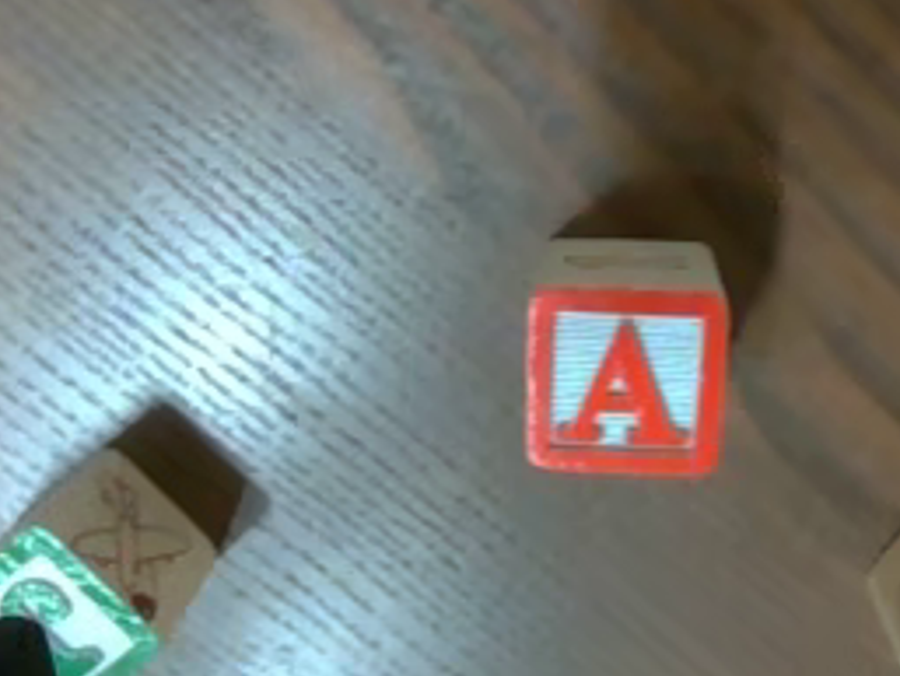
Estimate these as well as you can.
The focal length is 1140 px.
Does the red-edged wooden cube at (628, 338) fit in 10 mm of space side to side? Format: JSON

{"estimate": false}

From this vantage point, how far off is the red-edged wooden cube at (628, 338) (millimeters)? Format: JSON

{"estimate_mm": 172}

From where this photo was taken, how far away is the green cube at (36, 583) (millimeters)? Format: JSON

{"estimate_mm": 187}

